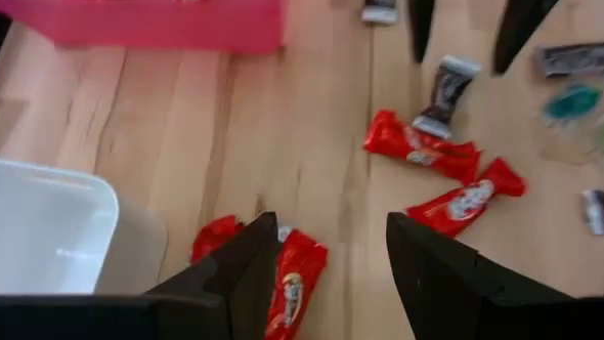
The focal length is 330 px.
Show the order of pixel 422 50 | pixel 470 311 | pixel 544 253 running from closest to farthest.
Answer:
pixel 470 311 → pixel 422 50 → pixel 544 253

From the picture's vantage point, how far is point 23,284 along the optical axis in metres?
0.25

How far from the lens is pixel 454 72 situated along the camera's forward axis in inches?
10.76

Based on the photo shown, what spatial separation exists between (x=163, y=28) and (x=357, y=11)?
175 millimetres

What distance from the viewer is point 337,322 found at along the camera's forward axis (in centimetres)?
23.3

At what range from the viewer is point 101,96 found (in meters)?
0.30

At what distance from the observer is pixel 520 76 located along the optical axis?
28.0cm

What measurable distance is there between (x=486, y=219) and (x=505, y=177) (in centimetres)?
3.5

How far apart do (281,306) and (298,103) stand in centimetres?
16.1

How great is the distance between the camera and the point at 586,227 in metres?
0.24

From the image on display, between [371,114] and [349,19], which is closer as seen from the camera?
[371,114]

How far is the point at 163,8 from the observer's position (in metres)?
0.25

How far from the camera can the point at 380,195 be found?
25.8 centimetres

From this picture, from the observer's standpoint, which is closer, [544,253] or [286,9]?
[544,253]

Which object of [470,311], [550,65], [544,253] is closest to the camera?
[470,311]

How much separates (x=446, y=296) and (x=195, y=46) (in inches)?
11.75

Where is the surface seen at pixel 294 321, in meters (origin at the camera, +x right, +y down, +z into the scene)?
(-0.005, 0.101, 0.221)

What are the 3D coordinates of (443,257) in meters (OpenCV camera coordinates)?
(0.031, 0.019, 0.073)

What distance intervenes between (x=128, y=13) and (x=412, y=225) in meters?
0.28

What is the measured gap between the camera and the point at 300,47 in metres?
0.30

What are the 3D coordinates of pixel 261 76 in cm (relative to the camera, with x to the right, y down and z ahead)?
(-3.6, -8.3, 29.5)

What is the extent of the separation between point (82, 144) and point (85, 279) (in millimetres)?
113

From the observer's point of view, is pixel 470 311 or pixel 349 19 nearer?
pixel 470 311
